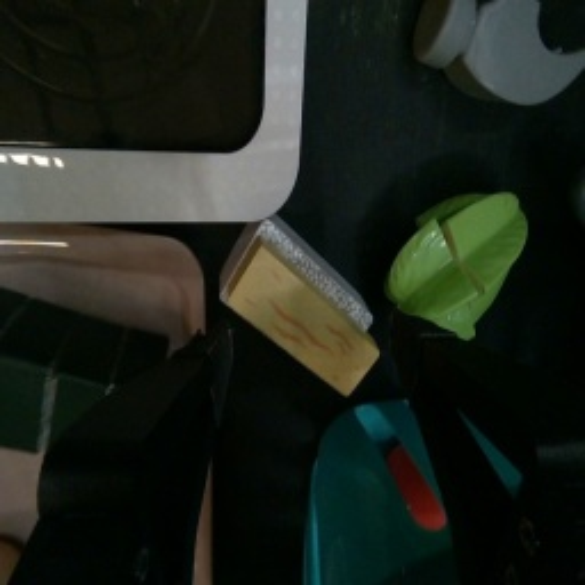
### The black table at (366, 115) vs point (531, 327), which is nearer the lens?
The black table at (366, 115).

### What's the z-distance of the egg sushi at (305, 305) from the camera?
About 16 centimetres.

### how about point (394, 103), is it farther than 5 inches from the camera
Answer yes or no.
Yes.

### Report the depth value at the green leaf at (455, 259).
About 17 centimetres.

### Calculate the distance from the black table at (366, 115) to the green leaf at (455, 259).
About 7 centimetres.

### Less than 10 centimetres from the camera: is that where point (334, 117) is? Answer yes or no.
No.

